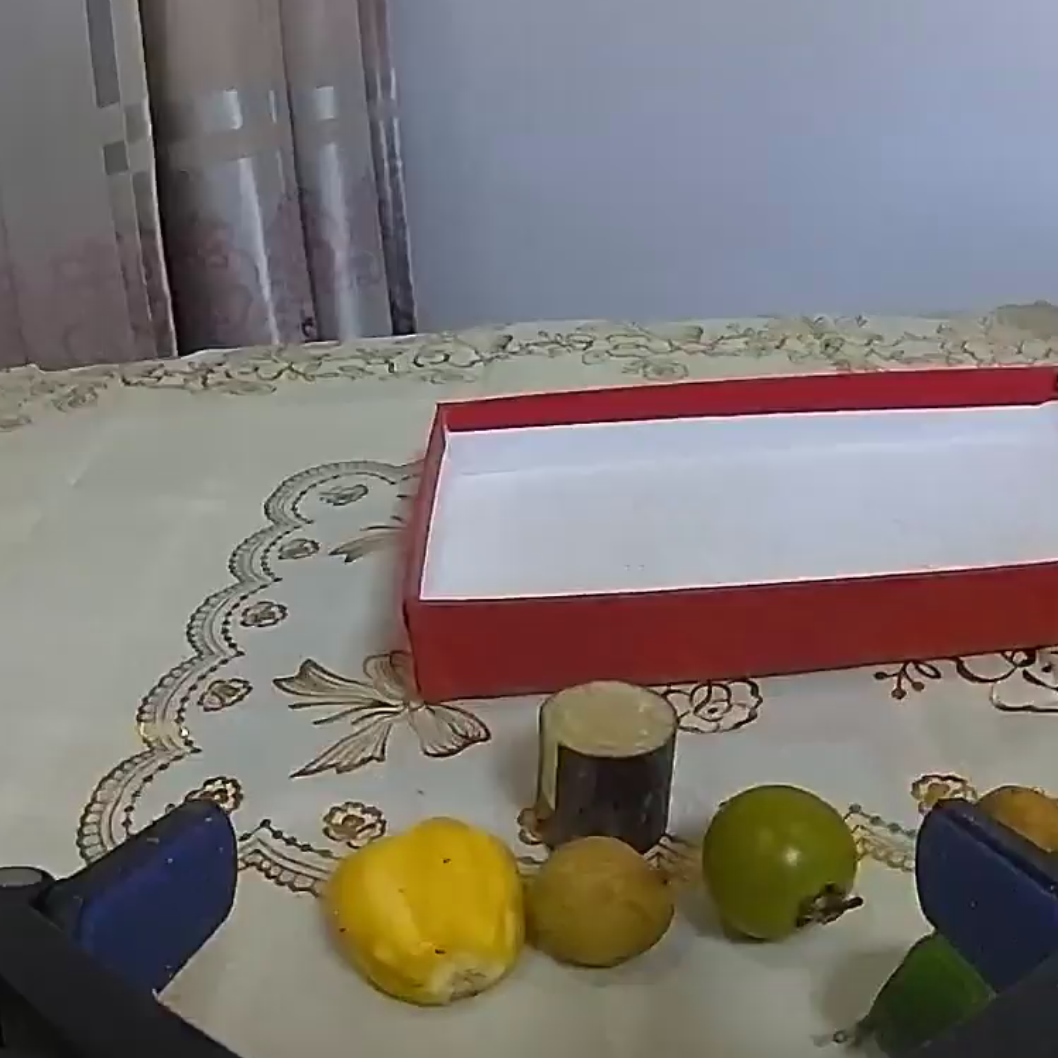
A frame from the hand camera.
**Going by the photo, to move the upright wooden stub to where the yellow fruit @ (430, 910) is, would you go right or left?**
left

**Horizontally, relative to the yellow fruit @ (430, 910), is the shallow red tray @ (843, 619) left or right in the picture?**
right

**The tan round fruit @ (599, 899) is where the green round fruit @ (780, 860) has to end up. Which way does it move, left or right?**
left

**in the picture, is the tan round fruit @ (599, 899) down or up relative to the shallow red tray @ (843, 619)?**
down

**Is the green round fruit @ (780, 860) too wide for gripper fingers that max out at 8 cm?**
nope

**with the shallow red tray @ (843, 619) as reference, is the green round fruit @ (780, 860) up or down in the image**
down

